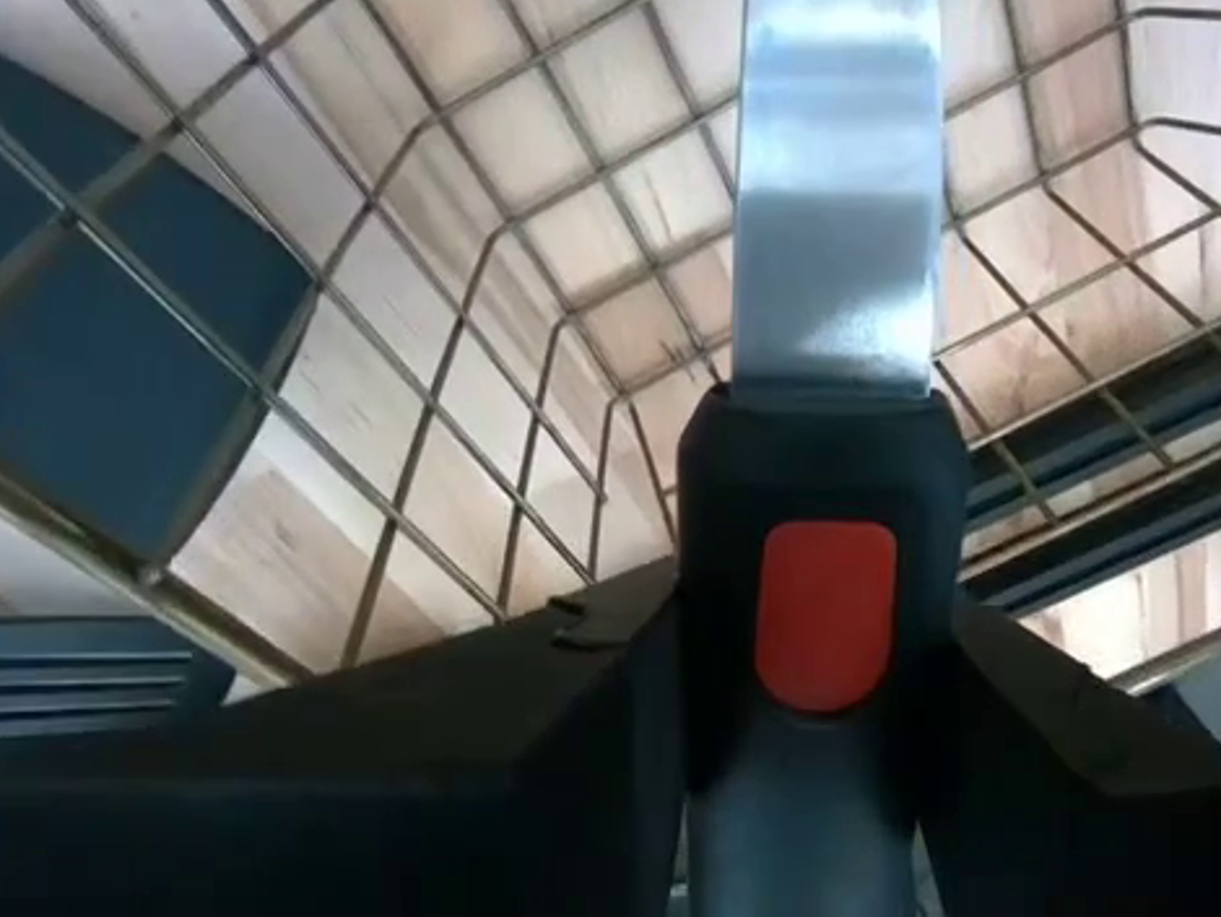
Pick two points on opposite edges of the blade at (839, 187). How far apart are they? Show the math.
Real size ≈ 1.9 cm
Endpoints: (739, 186), (942, 190)
Size in the image = √((942 − 739)² + (190 − 186)²) = 203 px
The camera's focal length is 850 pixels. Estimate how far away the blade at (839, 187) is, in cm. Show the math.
Depth = focal length × real size / size in the image = 850 × 1.9 / 203 = 8.0 cm
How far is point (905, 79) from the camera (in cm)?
7.6
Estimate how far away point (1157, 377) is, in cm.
27.0
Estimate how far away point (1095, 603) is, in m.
0.332
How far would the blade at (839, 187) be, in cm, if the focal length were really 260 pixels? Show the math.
Depth = focal length × real size / size in the image = 260 × 1.9 / 203 = 2.4 cm
